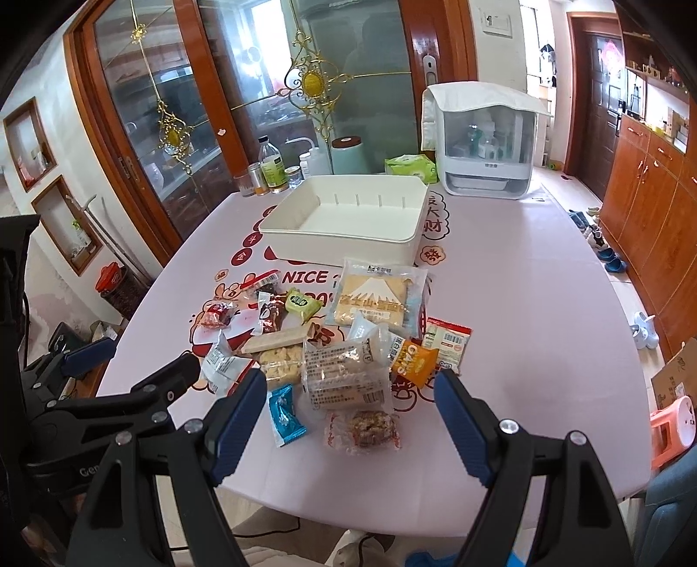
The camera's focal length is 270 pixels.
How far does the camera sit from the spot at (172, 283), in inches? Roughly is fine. 24 inches.
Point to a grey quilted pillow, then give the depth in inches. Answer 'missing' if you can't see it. missing
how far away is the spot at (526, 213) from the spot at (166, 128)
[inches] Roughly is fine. 52 inches.
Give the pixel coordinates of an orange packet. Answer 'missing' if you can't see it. (412, 358)
